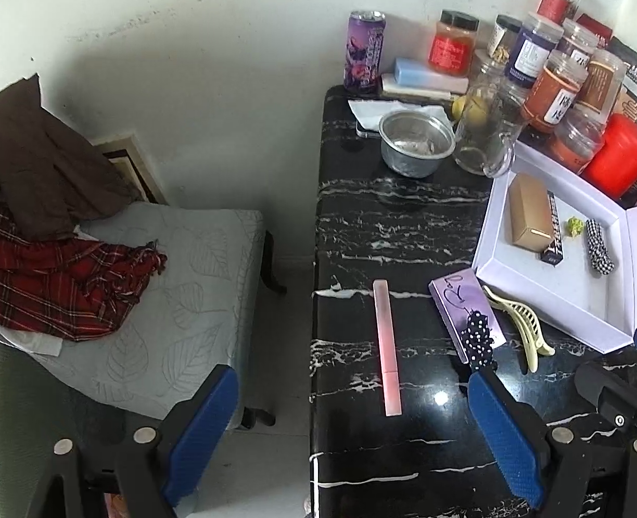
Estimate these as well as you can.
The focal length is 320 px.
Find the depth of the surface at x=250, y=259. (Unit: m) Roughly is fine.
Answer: Estimated at 0.68 metres.
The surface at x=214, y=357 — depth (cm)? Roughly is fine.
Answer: 57 centimetres from the camera.
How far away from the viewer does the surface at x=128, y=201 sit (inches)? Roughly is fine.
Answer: 26 inches or so.
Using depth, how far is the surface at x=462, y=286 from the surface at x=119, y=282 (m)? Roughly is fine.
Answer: I get 0.66 metres.
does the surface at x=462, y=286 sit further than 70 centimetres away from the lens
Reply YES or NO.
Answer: NO.
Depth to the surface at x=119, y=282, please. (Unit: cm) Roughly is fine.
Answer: 60 centimetres from the camera.
